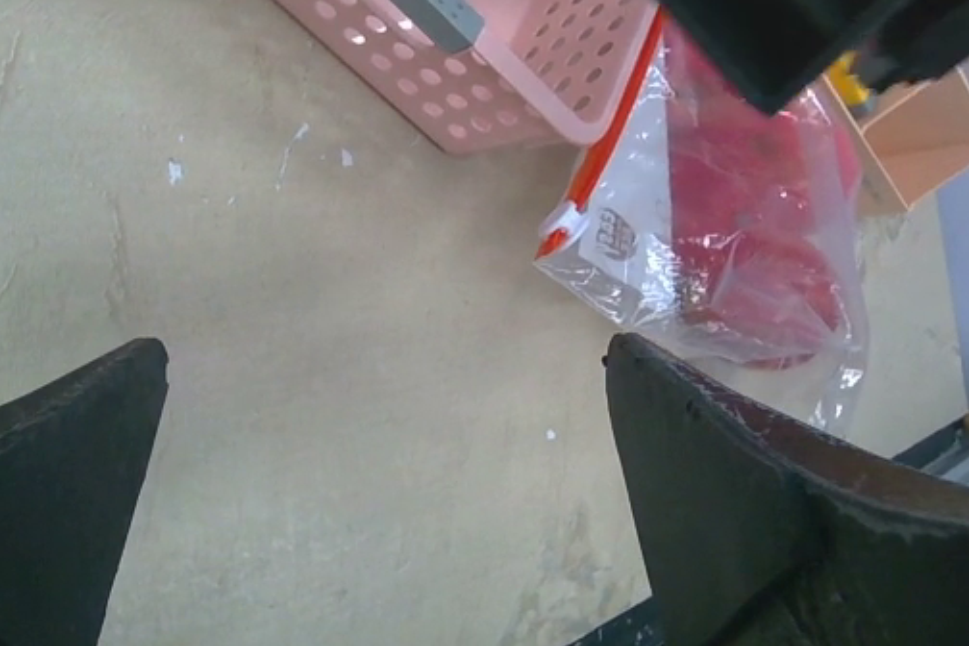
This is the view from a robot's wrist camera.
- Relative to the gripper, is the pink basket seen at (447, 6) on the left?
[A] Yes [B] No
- B
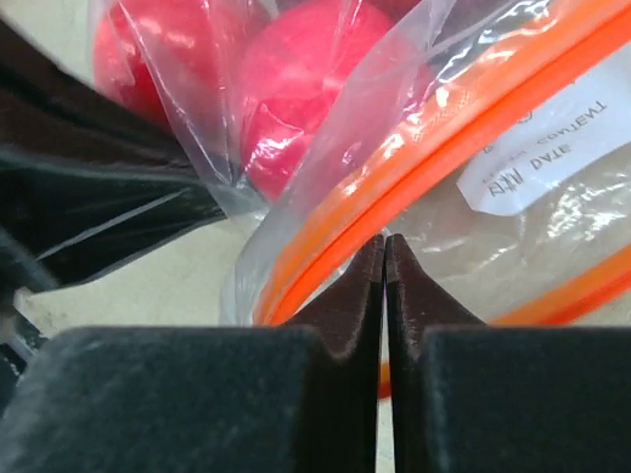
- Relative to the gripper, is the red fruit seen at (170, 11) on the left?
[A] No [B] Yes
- B
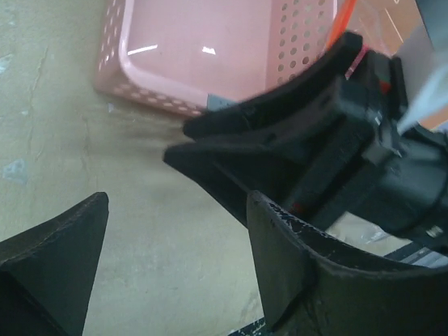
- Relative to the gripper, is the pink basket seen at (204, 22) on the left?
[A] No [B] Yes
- A
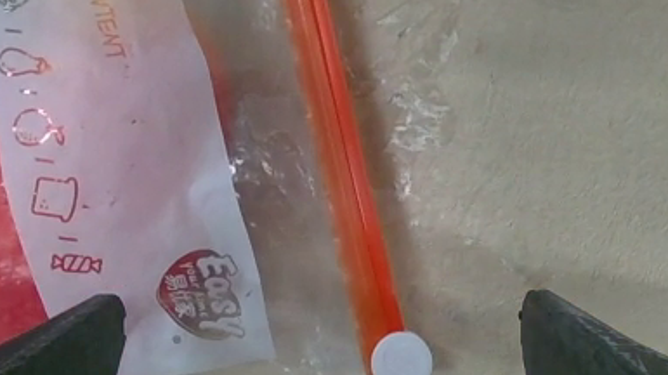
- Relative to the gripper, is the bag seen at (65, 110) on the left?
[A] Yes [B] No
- A
